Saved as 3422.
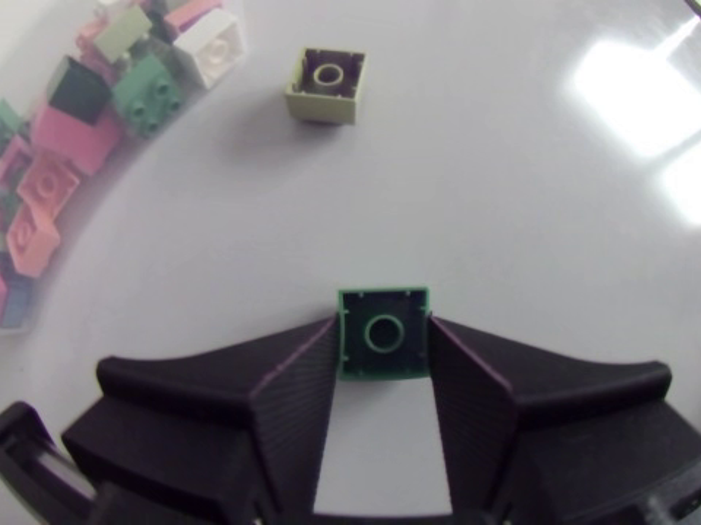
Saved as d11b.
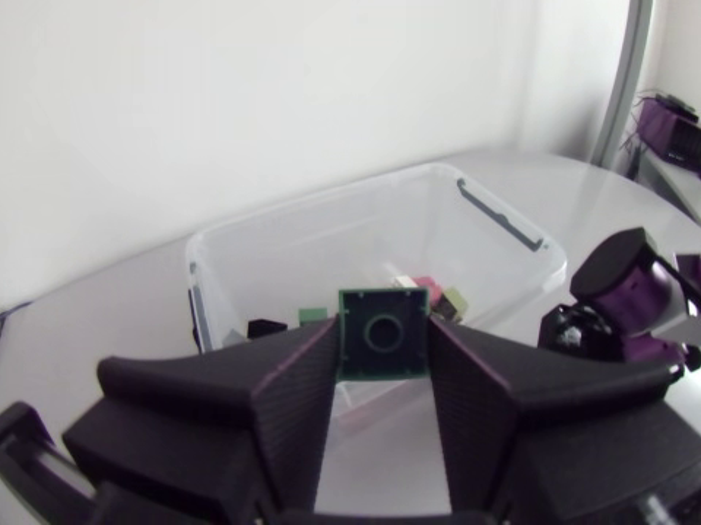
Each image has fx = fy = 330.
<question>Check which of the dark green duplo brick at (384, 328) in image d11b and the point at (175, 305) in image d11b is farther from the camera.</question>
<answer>The point at (175, 305) in image d11b.</answer>
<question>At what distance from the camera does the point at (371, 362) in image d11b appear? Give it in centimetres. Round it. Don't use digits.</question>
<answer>Eleven centimetres.</answer>
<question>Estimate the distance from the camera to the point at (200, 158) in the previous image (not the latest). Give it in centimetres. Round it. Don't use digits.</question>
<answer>Fifteen centimetres.</answer>
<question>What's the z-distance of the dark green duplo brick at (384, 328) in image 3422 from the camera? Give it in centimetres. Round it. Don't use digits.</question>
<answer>Eleven centimetres.</answer>
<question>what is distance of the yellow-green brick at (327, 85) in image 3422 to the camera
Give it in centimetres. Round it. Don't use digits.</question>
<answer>Thirteen centimetres.</answer>
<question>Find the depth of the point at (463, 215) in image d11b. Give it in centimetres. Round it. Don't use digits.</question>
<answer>Thirty-four centimetres.</answer>
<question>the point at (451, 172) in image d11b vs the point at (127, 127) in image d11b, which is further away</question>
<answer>The point at (127, 127) in image d11b.</answer>
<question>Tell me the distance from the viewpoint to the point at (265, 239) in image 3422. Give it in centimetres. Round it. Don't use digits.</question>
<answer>Fourteen centimetres.</answer>
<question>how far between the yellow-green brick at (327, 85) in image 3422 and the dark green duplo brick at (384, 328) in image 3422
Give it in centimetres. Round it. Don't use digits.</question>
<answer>Ten centimetres.</answer>
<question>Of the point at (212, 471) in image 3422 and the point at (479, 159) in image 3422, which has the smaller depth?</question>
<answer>The point at (212, 471) in image 3422.</answer>
